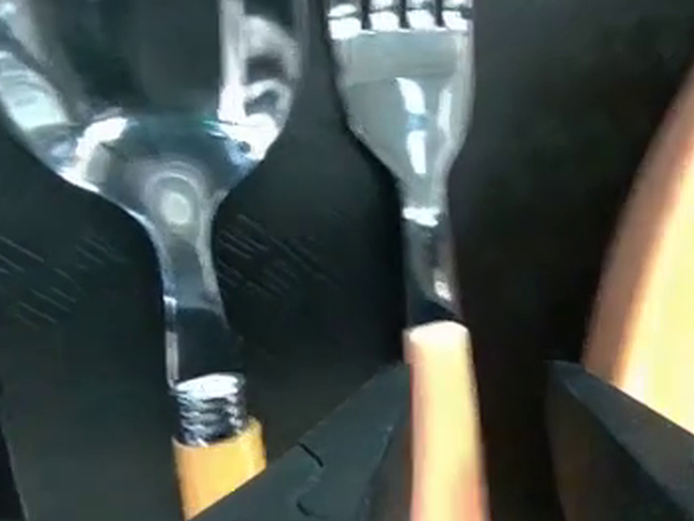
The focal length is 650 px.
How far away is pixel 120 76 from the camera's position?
0.093 m

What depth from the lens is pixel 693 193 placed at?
9.1cm

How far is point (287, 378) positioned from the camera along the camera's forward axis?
0.117 meters

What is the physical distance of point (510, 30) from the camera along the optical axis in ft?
0.368

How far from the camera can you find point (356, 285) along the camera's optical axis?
116 millimetres

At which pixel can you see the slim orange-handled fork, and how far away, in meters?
[424,217], 0.109 meters

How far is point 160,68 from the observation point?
94 mm

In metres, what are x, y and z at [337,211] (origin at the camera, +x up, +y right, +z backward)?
(0.008, -0.001, -0.112)

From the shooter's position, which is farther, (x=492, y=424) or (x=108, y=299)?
(x=492, y=424)

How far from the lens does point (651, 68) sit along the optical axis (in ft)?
0.397

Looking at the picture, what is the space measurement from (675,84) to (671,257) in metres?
0.049

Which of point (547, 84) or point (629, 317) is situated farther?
point (547, 84)

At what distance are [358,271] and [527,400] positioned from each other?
49 mm

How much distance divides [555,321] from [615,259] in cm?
2.9

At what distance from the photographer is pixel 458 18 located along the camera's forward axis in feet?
0.341

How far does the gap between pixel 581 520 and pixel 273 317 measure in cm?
5.9

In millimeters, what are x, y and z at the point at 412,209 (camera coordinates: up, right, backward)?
(9, 11, -109)

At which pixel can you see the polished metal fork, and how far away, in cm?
(410, 138), 10.6 cm

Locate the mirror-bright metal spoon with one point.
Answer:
(168, 177)
